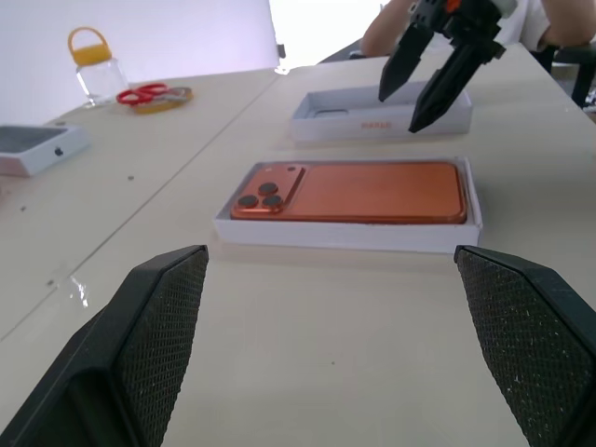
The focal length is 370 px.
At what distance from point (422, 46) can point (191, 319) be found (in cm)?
30.3

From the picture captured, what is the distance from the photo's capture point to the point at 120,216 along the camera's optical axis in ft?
1.101

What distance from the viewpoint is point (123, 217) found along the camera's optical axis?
0.333 metres

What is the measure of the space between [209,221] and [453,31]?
0.237m

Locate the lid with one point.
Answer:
(382, 114)

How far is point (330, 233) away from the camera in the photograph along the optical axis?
0.819ft

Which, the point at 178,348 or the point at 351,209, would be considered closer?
the point at 178,348

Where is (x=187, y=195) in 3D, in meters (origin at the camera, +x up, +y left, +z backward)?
(0.031, 0.104, -0.348)

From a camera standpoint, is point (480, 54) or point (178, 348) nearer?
point (178, 348)

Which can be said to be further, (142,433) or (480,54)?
(480,54)

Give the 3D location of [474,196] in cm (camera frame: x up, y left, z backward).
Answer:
(2.1, -11.6, -24.0)

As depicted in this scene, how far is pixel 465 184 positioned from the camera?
0.255 metres

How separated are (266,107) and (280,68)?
24.1 cm

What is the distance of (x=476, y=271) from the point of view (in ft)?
0.297

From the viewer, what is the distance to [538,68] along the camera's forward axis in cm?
47.0

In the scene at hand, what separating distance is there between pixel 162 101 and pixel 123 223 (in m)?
0.372

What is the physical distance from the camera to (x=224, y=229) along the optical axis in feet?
0.892

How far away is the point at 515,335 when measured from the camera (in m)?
0.076
